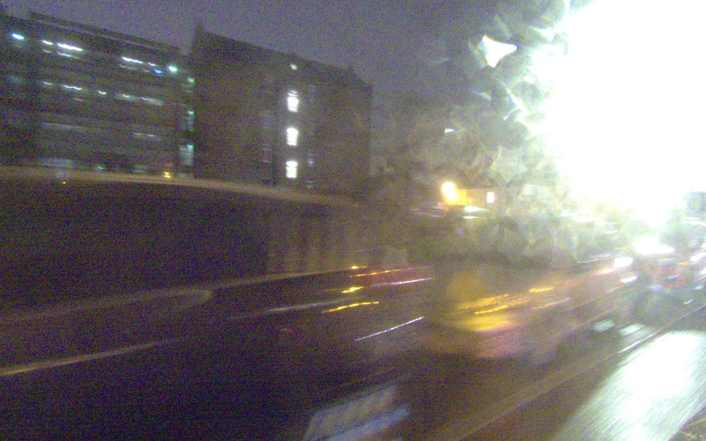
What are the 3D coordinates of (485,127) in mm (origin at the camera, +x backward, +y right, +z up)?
(-14462, 4427, 2992)

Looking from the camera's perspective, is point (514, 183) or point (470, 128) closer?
point (470, 128)

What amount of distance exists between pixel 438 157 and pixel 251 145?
120 ft

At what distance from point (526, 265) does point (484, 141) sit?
9.03 meters

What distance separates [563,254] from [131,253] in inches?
178

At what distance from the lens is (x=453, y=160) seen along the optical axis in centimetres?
1413

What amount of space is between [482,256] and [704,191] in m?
59.6

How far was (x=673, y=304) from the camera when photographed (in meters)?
7.85

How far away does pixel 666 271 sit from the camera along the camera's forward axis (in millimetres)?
7789

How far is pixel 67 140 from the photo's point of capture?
37.7 m

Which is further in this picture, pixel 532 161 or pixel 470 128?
pixel 532 161

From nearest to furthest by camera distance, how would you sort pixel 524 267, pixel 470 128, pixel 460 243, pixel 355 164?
pixel 524 267
pixel 460 243
pixel 470 128
pixel 355 164

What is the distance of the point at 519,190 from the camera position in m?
62.8

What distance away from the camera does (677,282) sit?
7.79 meters

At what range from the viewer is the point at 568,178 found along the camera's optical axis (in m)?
60.0

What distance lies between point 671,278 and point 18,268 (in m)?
9.33

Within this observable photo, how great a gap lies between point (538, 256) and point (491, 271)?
71cm

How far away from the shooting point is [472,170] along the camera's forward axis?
15.6 meters

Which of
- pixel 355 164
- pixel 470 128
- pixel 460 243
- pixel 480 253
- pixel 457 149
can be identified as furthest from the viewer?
pixel 355 164

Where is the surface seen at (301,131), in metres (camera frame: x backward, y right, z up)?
(-51.57, -6.07, 10.28)

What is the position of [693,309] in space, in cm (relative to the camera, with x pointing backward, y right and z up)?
(-752, 585, -147)

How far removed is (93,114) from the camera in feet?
127

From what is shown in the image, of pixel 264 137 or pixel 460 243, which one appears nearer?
pixel 460 243
